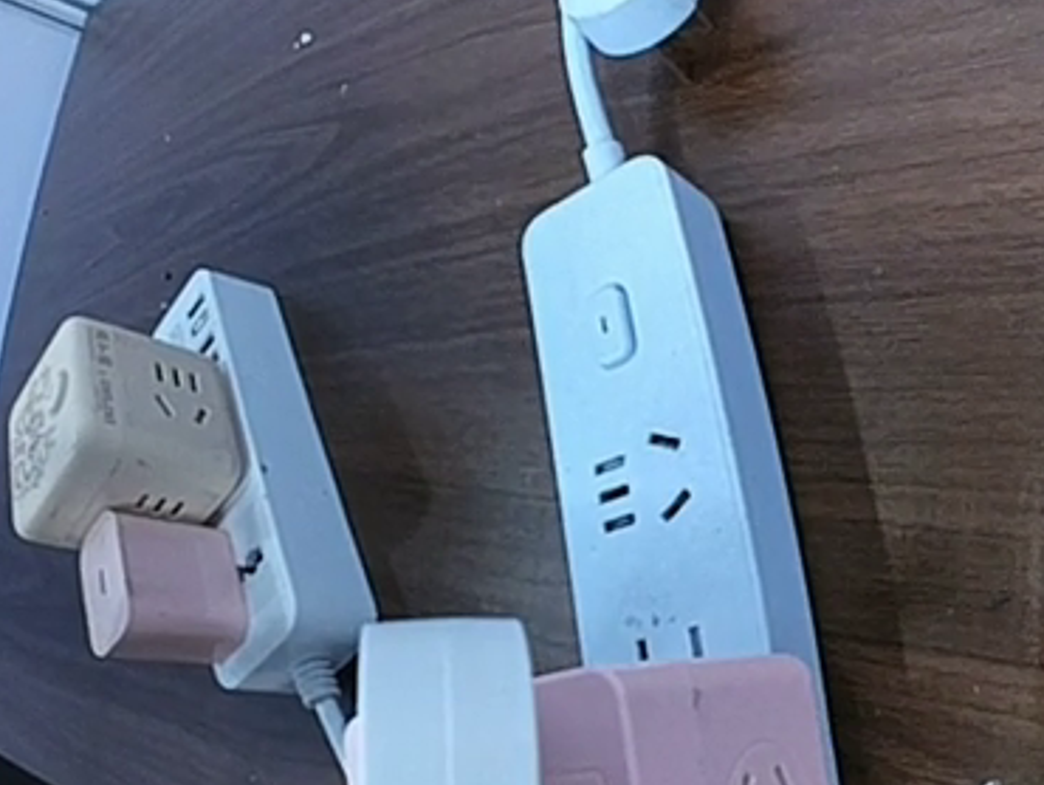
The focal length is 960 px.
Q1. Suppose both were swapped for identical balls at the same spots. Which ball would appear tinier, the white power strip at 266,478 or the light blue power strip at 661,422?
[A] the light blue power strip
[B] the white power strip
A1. B

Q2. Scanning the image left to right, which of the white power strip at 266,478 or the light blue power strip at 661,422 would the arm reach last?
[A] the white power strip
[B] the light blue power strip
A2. B

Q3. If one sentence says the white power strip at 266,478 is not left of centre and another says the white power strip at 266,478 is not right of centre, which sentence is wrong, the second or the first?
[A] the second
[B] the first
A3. B

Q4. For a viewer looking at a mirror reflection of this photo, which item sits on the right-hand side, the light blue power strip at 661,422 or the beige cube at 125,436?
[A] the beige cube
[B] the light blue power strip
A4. A

